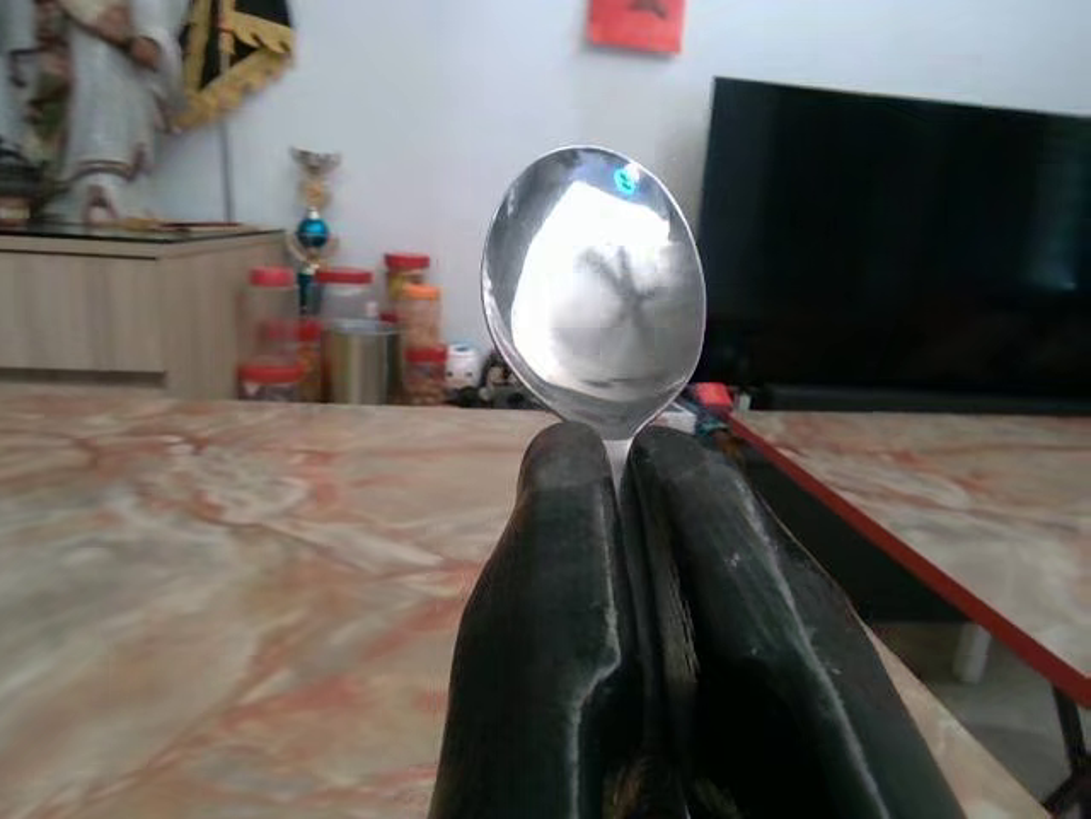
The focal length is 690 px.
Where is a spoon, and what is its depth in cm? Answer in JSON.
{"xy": [594, 289], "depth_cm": 12.1}
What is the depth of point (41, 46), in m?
1.035
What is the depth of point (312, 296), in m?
1.269
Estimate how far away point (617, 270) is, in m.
0.124
